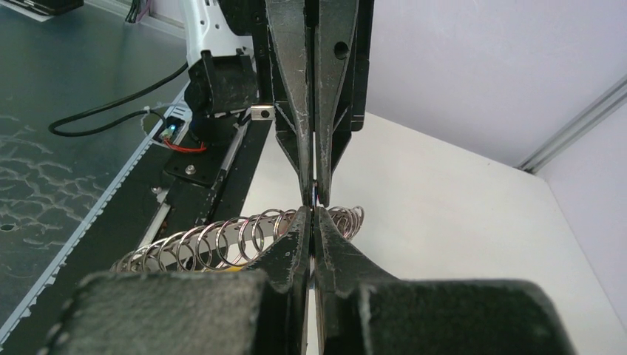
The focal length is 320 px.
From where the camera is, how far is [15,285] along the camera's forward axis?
0.309 meters

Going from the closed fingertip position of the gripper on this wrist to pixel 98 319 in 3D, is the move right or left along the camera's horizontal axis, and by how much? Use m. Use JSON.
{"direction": "left", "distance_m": 0.019}

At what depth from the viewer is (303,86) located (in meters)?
0.164

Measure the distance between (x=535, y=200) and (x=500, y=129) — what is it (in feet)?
0.638

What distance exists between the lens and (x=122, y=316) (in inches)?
1.22

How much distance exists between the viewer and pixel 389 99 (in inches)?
30.66

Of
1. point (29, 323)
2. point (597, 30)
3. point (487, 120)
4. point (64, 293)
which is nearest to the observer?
point (29, 323)

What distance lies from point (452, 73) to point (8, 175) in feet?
2.591

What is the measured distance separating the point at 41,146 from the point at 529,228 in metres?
0.851

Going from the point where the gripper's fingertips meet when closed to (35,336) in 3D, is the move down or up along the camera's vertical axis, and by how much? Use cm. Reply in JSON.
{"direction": "down", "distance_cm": 12.9}

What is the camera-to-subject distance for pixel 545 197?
0.755 m

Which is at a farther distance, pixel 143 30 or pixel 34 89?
pixel 143 30

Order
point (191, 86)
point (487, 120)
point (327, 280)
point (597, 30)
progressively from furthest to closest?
point (487, 120), point (597, 30), point (191, 86), point (327, 280)

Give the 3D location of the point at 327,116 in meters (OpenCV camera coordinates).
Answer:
(0.005, -0.031, 0.162)

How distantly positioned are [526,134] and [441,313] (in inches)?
37.16

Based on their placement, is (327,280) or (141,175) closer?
(327,280)

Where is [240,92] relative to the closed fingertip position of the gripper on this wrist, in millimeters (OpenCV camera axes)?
(-98, -129, 271)

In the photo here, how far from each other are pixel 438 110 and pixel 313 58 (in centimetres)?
69.3

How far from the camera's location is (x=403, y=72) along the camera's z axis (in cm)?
72.6

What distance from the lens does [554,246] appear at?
2.115 feet

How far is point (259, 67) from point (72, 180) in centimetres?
33.6

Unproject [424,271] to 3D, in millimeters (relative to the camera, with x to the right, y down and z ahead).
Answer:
(169, 146, 495)

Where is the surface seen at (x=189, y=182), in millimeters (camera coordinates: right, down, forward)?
(-180, 7, 451)

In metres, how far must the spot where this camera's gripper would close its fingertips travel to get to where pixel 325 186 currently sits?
0.017

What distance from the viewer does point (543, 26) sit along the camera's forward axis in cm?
62.5

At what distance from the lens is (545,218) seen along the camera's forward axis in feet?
2.287

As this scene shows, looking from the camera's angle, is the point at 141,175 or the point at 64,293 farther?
the point at 141,175
